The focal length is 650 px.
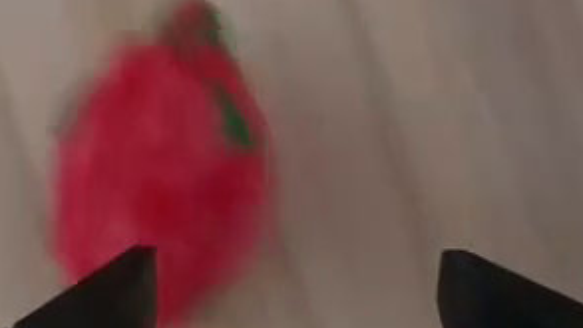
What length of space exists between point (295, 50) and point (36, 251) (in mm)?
84

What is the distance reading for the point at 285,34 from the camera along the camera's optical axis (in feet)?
0.52

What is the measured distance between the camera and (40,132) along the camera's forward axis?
163mm

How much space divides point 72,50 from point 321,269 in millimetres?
84

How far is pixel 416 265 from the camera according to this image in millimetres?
157

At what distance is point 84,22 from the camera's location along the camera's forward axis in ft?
0.53

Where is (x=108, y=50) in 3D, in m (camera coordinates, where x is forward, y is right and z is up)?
(0.161, -0.047, 0.029)

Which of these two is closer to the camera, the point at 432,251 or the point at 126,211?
the point at 126,211

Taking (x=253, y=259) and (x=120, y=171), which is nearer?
(x=120, y=171)

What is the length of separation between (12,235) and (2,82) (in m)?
0.04

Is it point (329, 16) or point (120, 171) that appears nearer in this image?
point (120, 171)

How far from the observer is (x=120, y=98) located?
123 mm

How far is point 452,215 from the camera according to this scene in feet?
0.51

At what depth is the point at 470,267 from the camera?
100mm

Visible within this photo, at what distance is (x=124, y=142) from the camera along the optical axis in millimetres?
121

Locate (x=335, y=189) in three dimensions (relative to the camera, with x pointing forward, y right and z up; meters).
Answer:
(0.158, 0.010, -0.006)

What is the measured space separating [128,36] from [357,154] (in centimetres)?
6.4

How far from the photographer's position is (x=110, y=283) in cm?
8.9

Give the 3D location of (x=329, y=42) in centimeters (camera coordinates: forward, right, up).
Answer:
(15.8, 0.9, 2.9)

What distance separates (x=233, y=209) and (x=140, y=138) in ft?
0.07

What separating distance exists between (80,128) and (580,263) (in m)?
0.12
